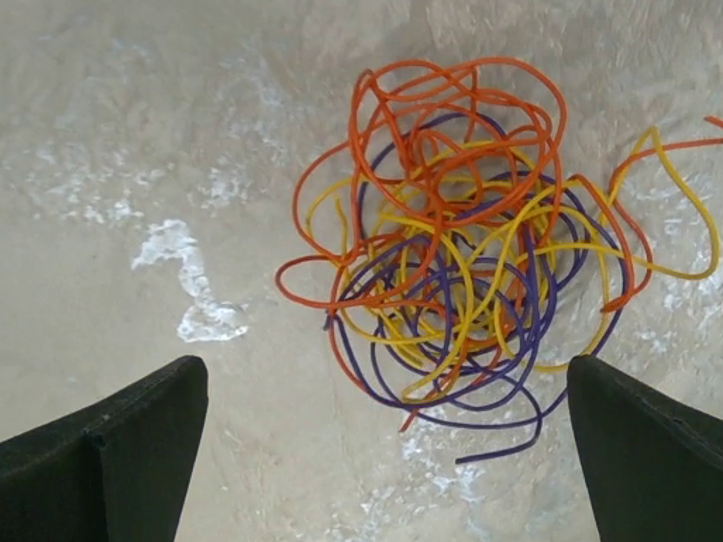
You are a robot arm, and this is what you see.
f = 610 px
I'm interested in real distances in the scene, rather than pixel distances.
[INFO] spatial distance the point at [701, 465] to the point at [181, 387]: 9.9 cm
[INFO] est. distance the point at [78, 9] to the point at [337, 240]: 13.8 cm
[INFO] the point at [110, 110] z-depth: 26.1 cm
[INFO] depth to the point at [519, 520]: 26.7 cm
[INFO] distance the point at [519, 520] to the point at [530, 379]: 6.9 cm
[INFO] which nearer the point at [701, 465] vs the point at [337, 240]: the point at [701, 465]
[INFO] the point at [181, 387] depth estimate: 13.1 cm
